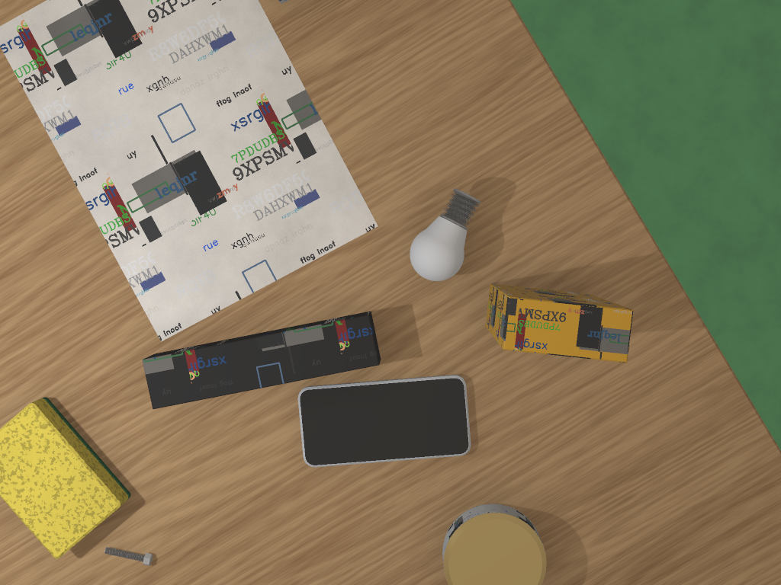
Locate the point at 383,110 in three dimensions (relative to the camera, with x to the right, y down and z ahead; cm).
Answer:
(-0.6, -15.3, 80.0)

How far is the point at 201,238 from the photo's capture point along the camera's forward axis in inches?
31.91

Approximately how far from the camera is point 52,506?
0.796 meters

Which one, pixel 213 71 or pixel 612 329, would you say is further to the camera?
pixel 213 71

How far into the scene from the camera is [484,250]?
805 millimetres

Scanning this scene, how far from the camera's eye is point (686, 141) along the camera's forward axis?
142.8 cm

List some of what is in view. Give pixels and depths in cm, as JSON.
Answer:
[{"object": "box", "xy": [261, 360], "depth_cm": 77.7}]

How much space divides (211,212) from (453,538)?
33.9cm

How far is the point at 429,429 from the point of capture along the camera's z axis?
808 mm

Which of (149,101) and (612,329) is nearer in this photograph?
(612,329)

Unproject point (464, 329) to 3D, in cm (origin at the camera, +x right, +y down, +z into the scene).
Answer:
(6.3, 3.1, 81.0)

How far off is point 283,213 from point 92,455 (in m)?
0.263

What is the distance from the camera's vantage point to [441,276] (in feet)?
2.533

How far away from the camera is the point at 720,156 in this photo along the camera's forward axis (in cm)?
142.8

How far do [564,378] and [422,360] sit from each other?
12.0 cm

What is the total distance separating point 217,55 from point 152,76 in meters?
0.058

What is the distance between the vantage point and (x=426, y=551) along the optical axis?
0.823m

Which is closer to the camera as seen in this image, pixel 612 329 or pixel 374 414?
pixel 612 329
